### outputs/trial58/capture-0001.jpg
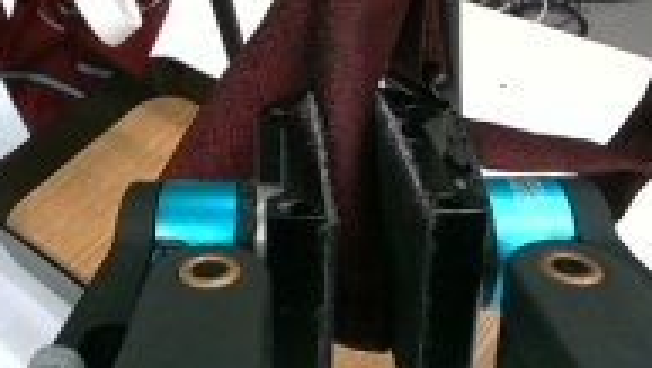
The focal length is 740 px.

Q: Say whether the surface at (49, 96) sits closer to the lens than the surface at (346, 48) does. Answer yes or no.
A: no
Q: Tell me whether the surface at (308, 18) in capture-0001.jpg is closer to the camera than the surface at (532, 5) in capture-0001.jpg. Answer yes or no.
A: yes
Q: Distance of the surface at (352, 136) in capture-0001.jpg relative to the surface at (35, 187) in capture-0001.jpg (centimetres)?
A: 23 cm
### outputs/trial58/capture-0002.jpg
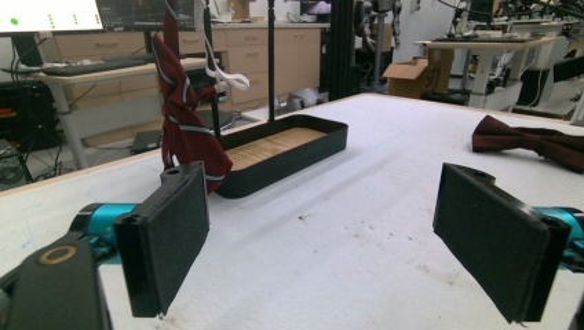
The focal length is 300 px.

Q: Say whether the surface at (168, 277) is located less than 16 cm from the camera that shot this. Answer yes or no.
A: yes
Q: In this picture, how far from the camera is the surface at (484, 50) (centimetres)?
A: It's 178 cm away.
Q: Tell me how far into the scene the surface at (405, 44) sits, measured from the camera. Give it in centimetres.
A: Looks like 403 cm.
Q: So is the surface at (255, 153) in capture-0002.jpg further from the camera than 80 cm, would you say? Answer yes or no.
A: no
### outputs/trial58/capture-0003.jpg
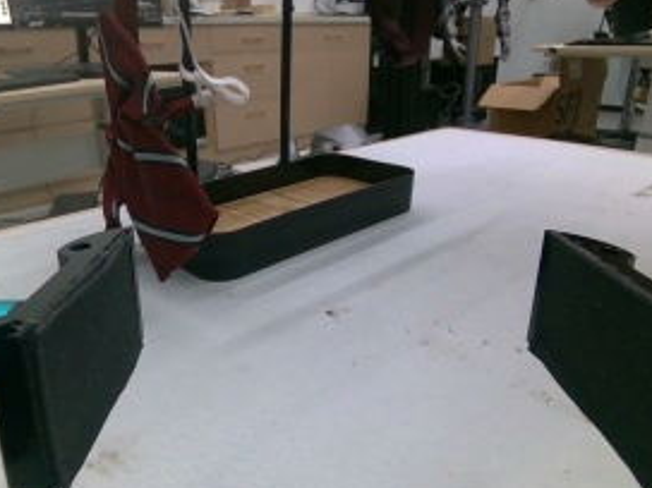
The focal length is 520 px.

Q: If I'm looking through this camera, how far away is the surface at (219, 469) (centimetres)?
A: It's roughly 17 cm from the lens.
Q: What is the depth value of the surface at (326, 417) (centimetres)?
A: I'd say 20 cm.
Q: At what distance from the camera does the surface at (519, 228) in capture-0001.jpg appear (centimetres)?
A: Looks like 8 cm.
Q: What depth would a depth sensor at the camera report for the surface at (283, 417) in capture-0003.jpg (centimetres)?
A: 20 cm.
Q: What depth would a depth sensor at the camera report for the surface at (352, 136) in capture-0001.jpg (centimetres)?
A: Looks like 9 cm.
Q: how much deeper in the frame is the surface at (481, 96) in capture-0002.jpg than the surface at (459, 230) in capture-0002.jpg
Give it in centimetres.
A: Roughly 179 cm.
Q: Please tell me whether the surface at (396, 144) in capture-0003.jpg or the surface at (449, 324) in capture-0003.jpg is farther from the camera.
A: The surface at (396, 144) in capture-0003.jpg is further away.
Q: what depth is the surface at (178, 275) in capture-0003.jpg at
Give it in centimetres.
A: Roughly 31 cm.
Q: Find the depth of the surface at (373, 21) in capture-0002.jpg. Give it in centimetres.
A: It's 346 cm away.
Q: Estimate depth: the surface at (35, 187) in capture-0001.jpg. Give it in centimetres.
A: Maybe 28 cm.
